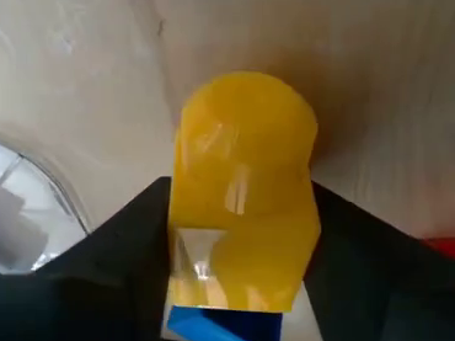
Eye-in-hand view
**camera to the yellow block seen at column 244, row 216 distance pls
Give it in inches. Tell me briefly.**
The yellow block seen at column 244, row 216 appears at a camera distance of 3.1 inches.

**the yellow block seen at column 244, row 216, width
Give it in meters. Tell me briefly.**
The breadth of the yellow block seen at column 244, row 216 is about 0.029 meters.

